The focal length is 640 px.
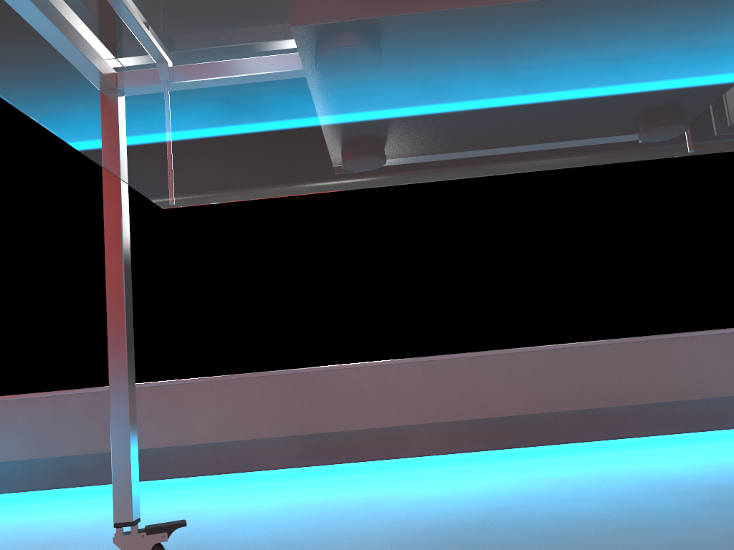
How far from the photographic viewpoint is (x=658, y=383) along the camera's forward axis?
57.6 inches

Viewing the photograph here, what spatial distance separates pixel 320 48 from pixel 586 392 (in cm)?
121

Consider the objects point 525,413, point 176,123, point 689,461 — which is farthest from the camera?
point 525,413

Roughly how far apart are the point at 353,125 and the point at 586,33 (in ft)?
0.77

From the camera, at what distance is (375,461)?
1640mm

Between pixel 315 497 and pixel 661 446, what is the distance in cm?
81

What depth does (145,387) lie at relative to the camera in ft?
4.96

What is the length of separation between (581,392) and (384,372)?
1.50 ft

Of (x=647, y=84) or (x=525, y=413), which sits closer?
(x=647, y=84)

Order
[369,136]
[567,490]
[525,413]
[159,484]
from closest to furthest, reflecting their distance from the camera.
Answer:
[369,136], [567,490], [525,413], [159,484]

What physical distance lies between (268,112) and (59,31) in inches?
7.7

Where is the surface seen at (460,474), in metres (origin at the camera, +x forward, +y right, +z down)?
(1.34, 0.20, 0.42)

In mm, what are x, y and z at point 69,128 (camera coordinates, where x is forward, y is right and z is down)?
(575, -270, -133)

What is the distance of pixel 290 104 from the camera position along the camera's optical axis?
1.87 ft

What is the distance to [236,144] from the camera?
2.14 feet

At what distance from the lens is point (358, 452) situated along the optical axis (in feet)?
5.46

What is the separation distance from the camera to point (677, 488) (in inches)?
40.6

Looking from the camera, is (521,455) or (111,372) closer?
(111,372)

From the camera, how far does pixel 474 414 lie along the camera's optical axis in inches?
57.9

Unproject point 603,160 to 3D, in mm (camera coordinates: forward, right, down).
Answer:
(824, 307, -149)

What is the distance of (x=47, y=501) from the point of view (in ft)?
4.87

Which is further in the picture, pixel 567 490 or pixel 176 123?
pixel 567 490

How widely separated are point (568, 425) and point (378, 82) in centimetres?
134
